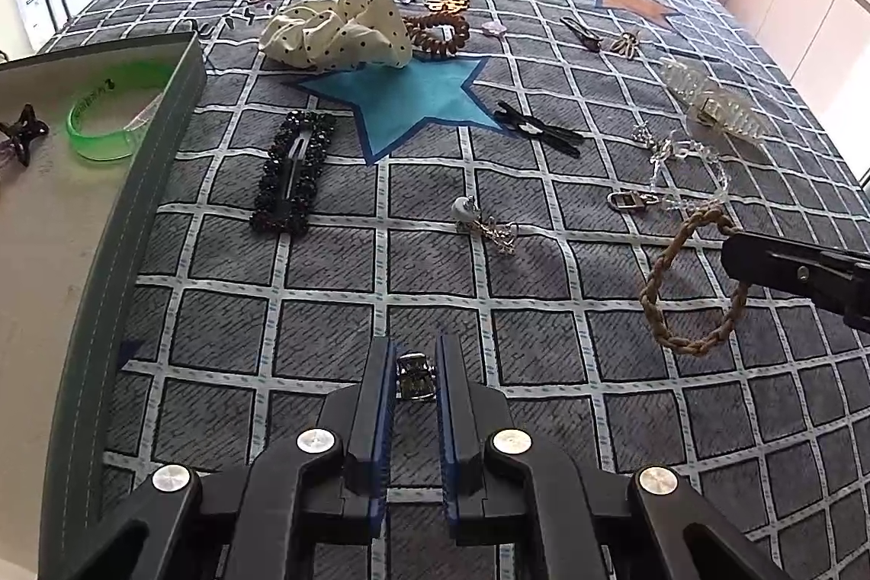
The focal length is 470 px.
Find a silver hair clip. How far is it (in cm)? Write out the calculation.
Location: (414, 376)
Endpoints: (416, 352), (416, 401)
Size in the image = 401 - 352 = 49 px
Actual size ~ 1.5 cm
Distance from the camera = focal length * actual size / size in the image = 470 * 1.5 / 49 = 14.4 cm
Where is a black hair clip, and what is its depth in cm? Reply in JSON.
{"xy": [538, 129], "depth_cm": 26.6}
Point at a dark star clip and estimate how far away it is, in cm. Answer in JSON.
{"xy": [24, 136], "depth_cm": 20.6}
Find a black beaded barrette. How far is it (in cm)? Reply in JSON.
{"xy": [294, 174], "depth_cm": 22.0}
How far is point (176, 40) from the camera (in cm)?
24.3
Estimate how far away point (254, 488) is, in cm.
6.6
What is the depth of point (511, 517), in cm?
6.5
